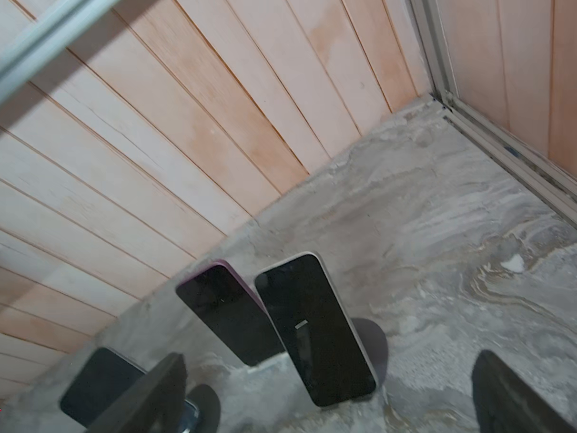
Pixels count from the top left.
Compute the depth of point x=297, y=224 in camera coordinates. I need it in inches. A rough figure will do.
21 in

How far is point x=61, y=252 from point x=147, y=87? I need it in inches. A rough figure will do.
13 in

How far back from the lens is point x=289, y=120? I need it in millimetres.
531 mm

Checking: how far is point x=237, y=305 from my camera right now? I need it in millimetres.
390 mm

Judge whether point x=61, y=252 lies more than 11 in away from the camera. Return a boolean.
true

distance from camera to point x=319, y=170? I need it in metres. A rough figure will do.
0.58 m

